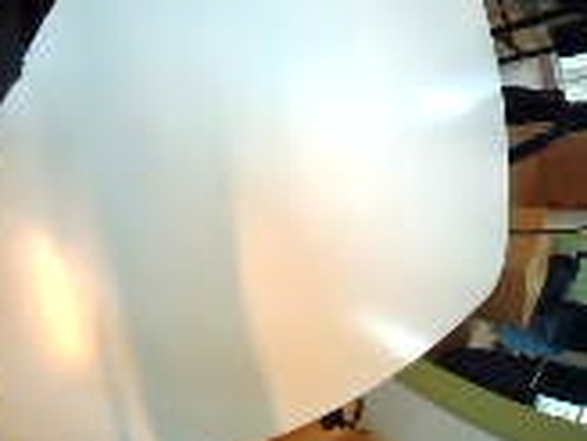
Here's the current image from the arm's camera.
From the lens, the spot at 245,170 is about 15.5 cm away.
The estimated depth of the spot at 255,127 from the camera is 15.3 cm.
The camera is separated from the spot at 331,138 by 18.1 cm.
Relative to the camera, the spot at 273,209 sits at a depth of 16.9 cm.
